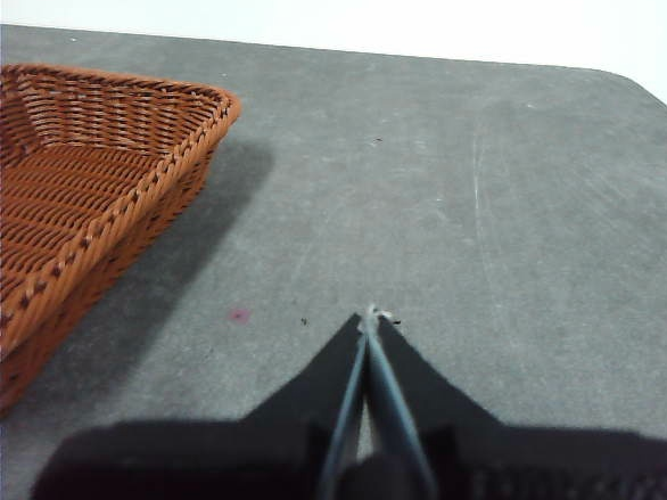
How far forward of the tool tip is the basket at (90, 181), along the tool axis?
Ignoring sideways offset, the basket at (90, 181) is ahead of the fingertips along the approach axis by 237 millimeters.
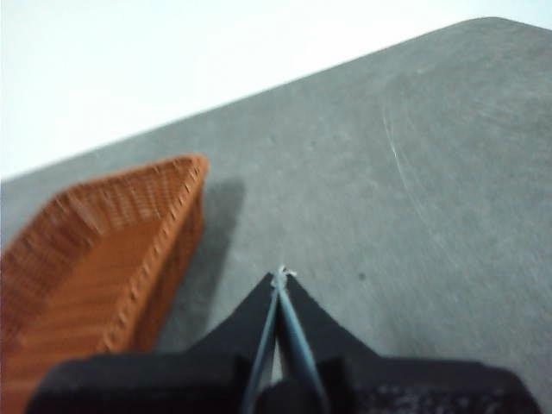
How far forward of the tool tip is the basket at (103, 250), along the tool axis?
Ignoring sideways offset, the basket at (103, 250) is ahead of the fingertips along the approach axis by 256 millimeters.
